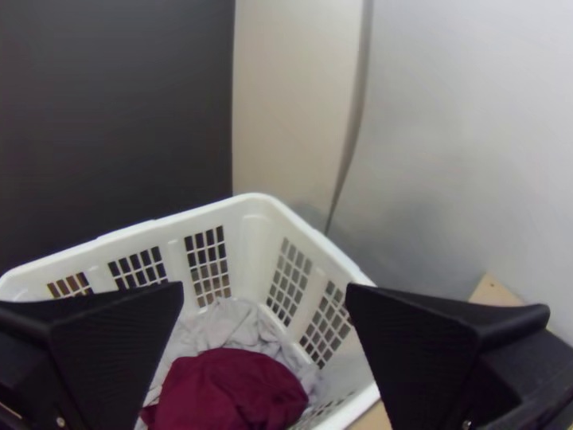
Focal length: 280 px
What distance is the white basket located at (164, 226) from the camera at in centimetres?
42.8
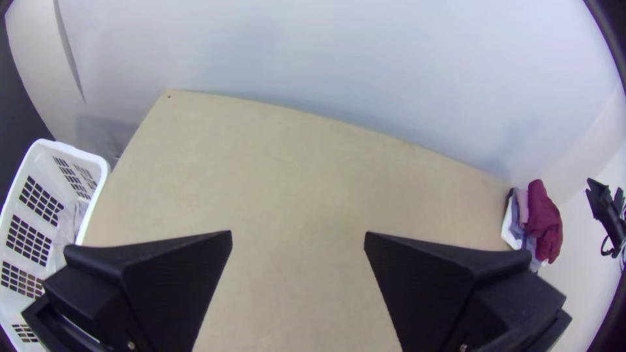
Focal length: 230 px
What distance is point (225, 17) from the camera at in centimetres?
31.2
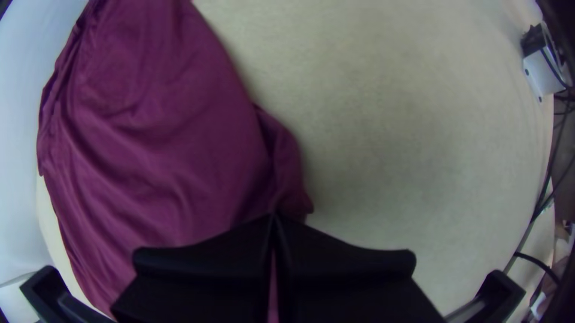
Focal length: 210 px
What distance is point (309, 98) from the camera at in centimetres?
12.0
